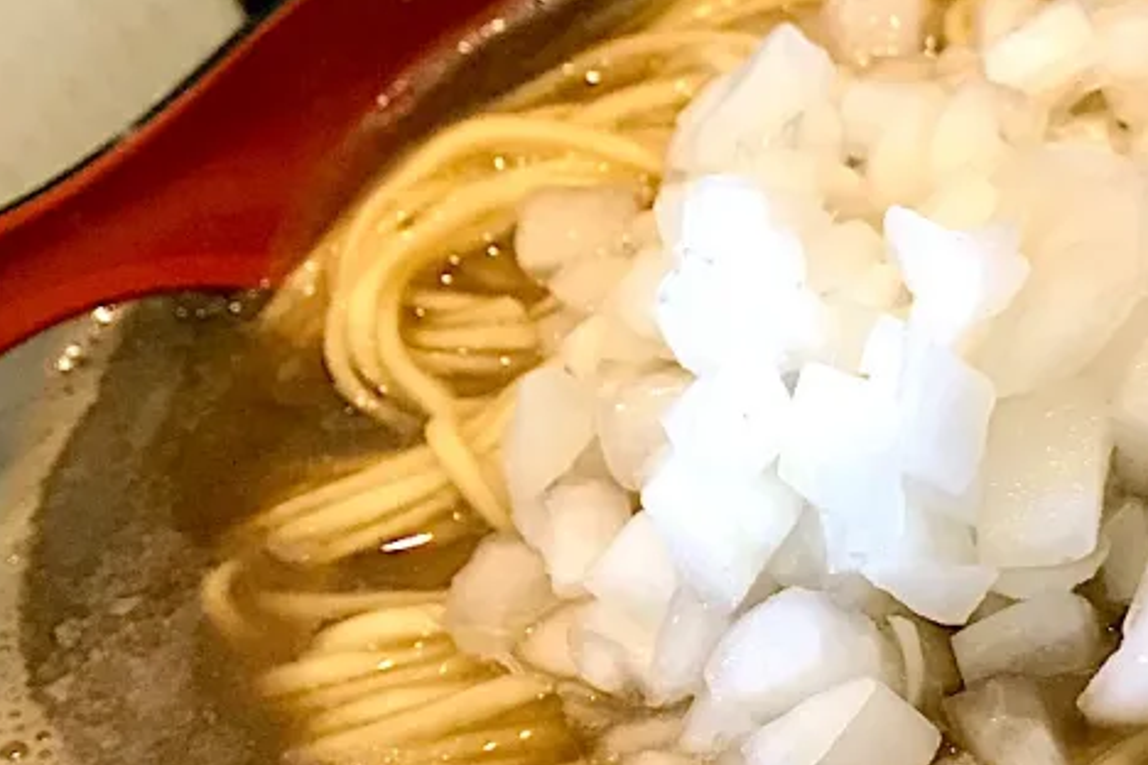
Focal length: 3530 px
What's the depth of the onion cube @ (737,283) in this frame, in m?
0.257 m
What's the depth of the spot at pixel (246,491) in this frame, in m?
0.295 m
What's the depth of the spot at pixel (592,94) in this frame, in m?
0.326 m
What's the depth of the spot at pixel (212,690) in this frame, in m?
0.279 m
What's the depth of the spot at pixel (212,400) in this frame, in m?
0.302 m
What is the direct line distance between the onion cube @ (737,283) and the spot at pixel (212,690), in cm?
5.8 cm
